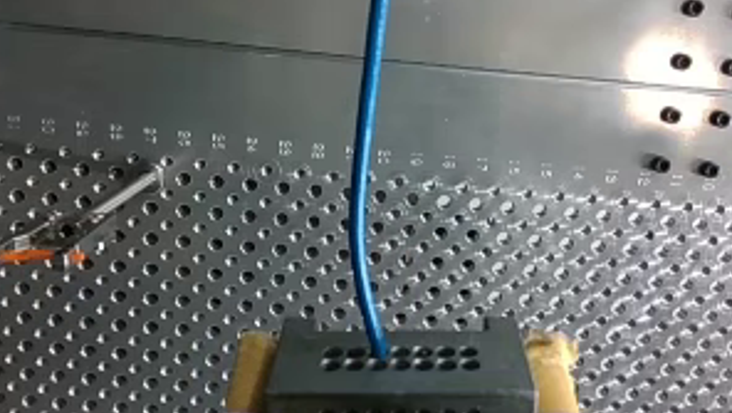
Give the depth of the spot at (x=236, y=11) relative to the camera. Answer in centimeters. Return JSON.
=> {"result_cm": 43}
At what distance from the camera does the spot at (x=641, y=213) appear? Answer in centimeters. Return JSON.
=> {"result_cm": 46}
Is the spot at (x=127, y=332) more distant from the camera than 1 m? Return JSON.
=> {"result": false}
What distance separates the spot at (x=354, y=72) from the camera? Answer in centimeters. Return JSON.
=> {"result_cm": 44}
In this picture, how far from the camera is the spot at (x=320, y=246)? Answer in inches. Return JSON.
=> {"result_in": 18}
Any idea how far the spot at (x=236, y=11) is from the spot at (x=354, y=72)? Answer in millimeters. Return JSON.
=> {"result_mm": 75}
